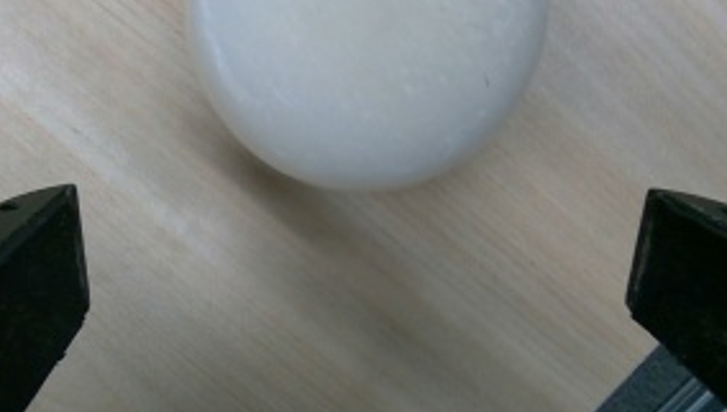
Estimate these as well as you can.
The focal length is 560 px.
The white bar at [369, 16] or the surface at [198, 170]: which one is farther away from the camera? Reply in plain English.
The surface at [198, 170] sits farther back.
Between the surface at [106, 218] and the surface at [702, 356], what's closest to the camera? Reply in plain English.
The surface at [702, 356] is nearer the lens.
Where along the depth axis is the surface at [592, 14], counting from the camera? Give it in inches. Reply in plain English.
The camera is 5.3 inches from the surface at [592, 14].
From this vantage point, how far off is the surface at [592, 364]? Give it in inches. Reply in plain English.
I'd estimate 6.4 inches.
